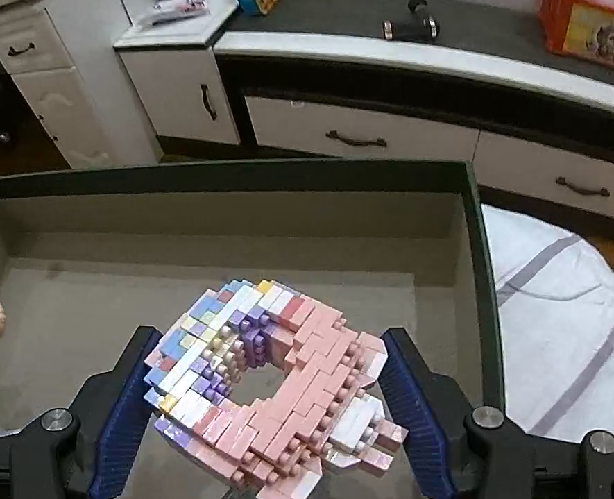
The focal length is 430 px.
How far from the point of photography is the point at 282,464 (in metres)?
0.08

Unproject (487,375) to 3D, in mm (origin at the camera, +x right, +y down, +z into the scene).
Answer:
(62, 43, 133)

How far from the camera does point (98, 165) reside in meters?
1.23

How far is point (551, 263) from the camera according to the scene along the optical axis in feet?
0.66

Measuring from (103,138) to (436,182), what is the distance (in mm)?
1158

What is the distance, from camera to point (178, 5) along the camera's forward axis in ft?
3.19

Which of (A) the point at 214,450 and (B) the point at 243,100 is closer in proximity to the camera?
(A) the point at 214,450

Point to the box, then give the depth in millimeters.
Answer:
(479, 253), 155 millimeters

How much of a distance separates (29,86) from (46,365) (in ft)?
3.69

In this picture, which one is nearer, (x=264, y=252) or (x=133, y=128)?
(x=264, y=252)

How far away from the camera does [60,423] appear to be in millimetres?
69

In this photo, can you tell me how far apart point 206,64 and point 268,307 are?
39.78 inches

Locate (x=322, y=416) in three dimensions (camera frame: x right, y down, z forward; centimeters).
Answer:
(0.4, 3.5, 8.6)

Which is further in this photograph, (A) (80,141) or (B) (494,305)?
(A) (80,141)

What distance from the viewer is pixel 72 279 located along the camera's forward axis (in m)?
0.23

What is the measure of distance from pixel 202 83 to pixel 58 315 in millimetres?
951

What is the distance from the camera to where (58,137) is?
115.5 centimetres

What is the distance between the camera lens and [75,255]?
23.3 centimetres

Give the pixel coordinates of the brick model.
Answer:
(270, 378)
